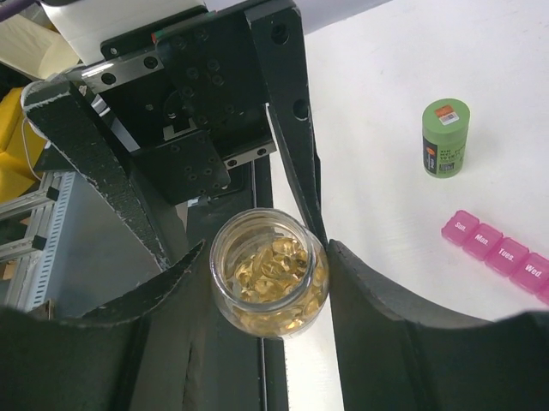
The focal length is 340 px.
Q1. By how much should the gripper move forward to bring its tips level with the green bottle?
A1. ~0.237 metres

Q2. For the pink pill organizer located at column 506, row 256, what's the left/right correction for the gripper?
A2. Right 0.259 metres

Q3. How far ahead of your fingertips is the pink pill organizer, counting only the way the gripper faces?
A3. ~0.113 metres

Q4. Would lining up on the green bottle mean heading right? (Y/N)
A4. Y

